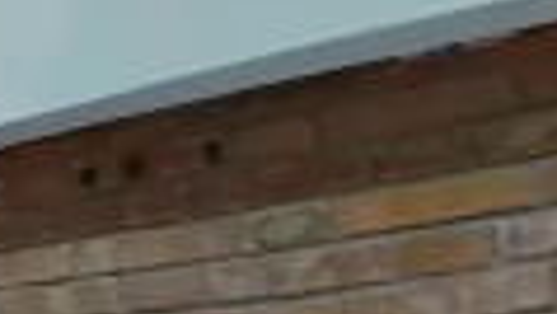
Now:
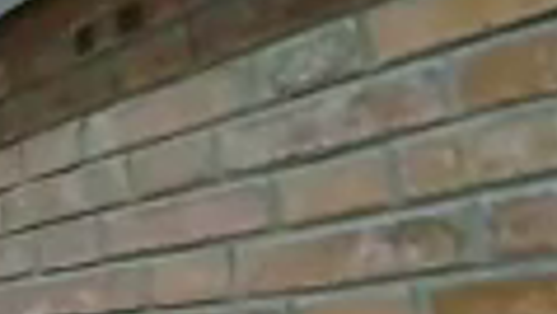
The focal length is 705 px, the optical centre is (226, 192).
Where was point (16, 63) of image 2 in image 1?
[14, 184]
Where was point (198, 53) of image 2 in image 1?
[193, 207]
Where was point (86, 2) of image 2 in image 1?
[94, 148]
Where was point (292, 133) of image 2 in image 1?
[268, 278]
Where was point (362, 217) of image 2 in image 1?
out of view
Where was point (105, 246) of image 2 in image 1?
out of view
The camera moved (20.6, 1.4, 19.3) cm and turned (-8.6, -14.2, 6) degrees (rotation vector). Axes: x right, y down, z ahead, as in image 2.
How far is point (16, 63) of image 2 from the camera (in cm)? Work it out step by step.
Match in image 1: (14, 184)
Lens distortion: too large to triangulate
Depth by eye ≈ 88.3 cm
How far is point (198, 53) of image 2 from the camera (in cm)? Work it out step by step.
Match in image 1: (193, 207)
Lens distortion: small
Corrected for the turn = (193, 207) rotated by (8.6, 14.2, -6) degrees = (366, 94)
Disparity in x = 366 − 198 = 168 px
Pixels from centre = 366 − 226 = 140 px
Depth = (focal length × move right − pixels from centre × move ahead) / disparity = (705 × 20.6 − 140 × 19.3) / 168 = (14523 − 2702) / 168 = 11821 / 168 = 70.4 cm
